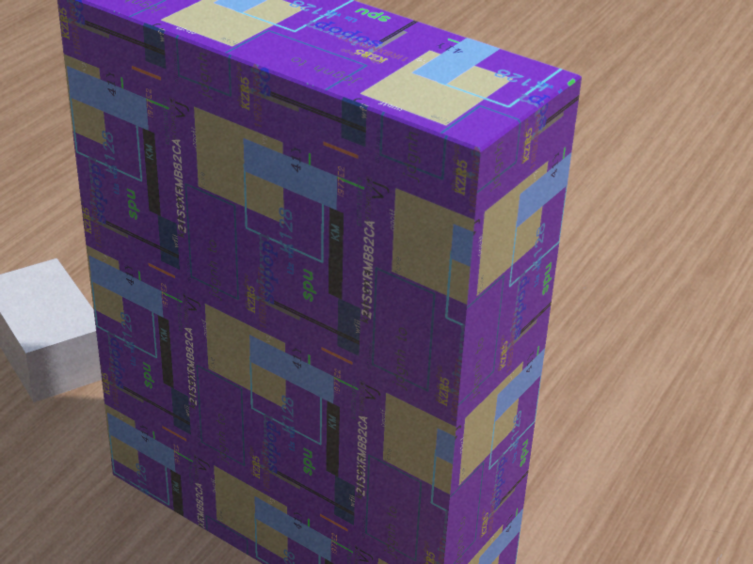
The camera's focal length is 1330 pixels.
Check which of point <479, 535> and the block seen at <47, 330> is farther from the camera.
the block seen at <47, 330>
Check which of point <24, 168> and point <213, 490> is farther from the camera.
point <24, 168>
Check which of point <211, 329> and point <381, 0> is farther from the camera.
point <381, 0>
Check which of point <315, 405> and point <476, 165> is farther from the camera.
point <315, 405>
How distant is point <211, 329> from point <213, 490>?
8.2 cm
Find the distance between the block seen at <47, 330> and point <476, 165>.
29.8 cm
